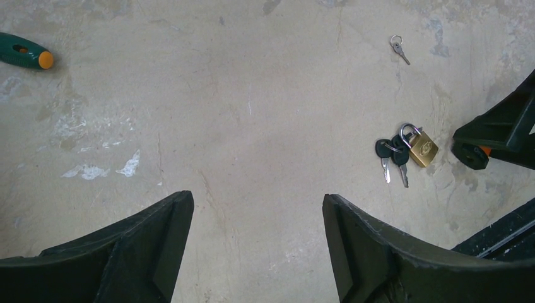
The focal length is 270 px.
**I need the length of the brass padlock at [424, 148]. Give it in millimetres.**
56

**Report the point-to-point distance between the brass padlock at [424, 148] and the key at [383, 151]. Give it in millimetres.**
55

